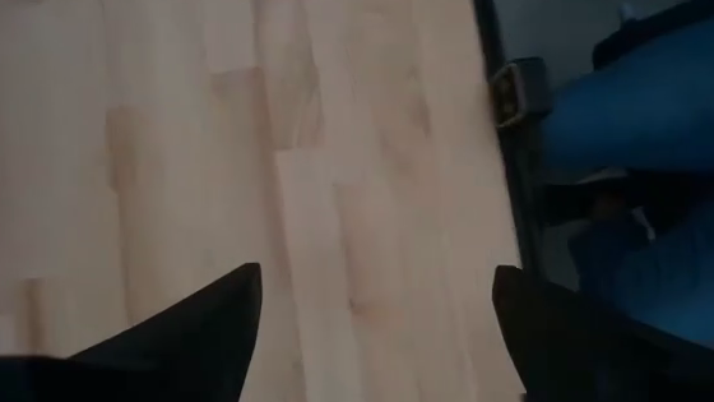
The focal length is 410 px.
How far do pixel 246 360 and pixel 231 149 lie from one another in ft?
0.95

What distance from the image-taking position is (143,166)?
350 millimetres

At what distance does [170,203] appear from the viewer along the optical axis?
1.138 feet

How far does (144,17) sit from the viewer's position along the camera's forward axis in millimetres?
368

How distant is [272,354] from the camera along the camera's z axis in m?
0.34

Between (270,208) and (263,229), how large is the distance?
1.9 cm

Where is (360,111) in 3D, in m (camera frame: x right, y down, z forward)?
(0.003, -0.079, 0.369)

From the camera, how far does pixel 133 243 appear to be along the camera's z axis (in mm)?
340

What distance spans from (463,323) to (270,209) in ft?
0.62

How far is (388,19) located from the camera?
0.38 meters

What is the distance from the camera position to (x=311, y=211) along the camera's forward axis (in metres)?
0.35

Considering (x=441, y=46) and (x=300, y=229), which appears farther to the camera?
(x=441, y=46)

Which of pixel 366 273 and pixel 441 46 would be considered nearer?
pixel 366 273

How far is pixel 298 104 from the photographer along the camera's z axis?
366 millimetres

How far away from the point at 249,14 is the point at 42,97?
7.66 inches

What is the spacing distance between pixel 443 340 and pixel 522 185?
15.1cm

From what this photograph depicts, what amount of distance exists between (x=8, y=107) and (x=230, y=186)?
8.10 inches

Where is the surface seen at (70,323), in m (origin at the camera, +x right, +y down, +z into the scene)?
(-0.236, 0.101, 0.328)

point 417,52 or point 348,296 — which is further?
point 417,52

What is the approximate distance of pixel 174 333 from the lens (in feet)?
0.21

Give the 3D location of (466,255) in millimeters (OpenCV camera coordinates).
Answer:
(94, 48, 358)
